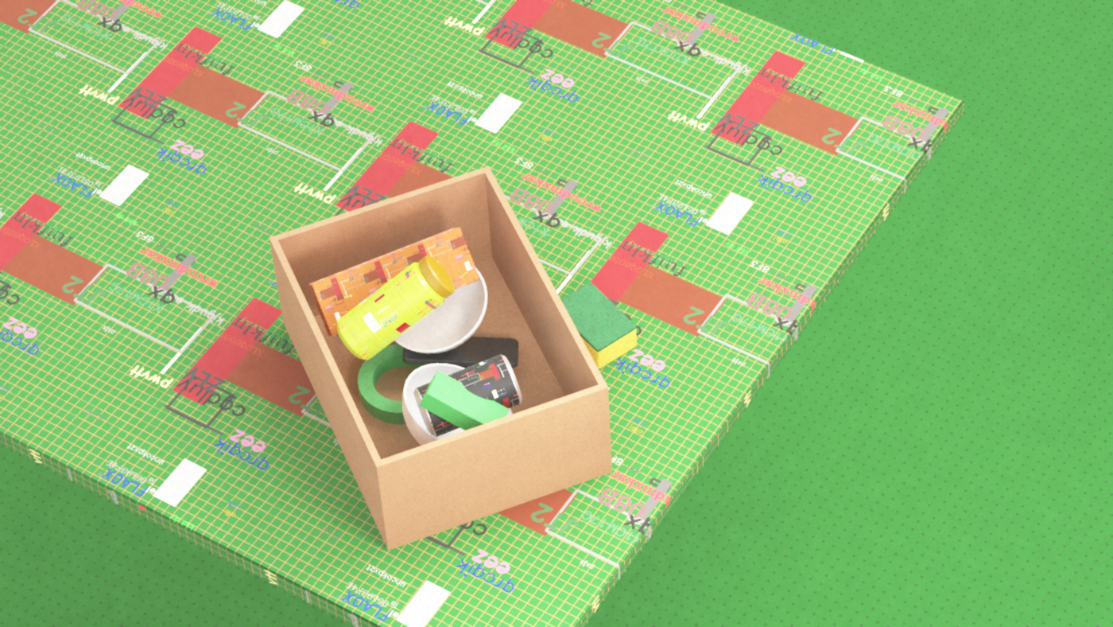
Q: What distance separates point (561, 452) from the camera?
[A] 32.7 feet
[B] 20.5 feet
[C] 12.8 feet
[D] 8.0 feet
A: C
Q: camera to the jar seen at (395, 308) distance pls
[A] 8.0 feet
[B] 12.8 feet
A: B
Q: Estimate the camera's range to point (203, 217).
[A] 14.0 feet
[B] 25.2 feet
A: A
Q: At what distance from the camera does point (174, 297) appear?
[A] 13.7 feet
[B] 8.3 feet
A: A
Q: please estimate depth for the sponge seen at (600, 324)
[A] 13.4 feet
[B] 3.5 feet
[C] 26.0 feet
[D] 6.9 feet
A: A
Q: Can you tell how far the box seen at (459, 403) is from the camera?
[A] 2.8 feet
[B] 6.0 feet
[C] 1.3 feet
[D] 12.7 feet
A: D
